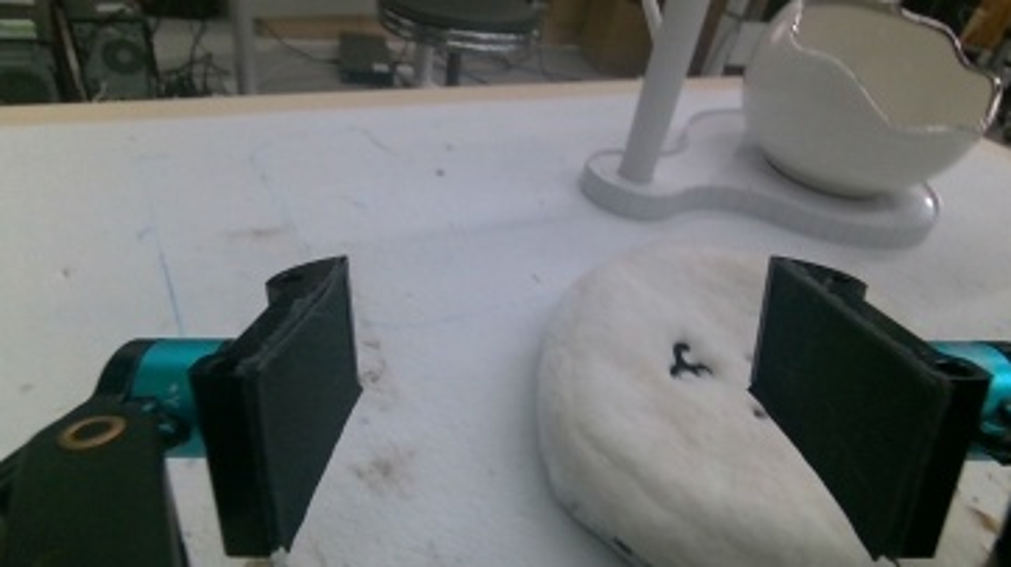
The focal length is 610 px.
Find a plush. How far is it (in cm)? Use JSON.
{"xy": [682, 476], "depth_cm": 16.3}
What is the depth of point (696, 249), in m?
0.266
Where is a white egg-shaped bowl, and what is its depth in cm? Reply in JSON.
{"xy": [869, 101], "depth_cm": 31.2}
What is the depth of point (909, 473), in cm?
7.3
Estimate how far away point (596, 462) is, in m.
0.168
